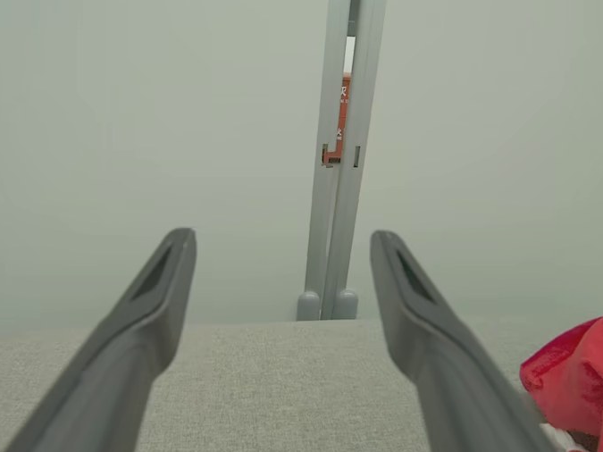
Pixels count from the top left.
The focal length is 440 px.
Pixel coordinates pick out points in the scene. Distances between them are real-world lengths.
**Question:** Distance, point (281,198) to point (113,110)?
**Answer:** 0.280 metres

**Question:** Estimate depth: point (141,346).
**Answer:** 0.075 metres

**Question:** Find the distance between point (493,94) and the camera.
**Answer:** 0.695 metres

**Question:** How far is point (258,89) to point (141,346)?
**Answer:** 0.595 metres

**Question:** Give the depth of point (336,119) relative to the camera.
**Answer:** 0.667 metres

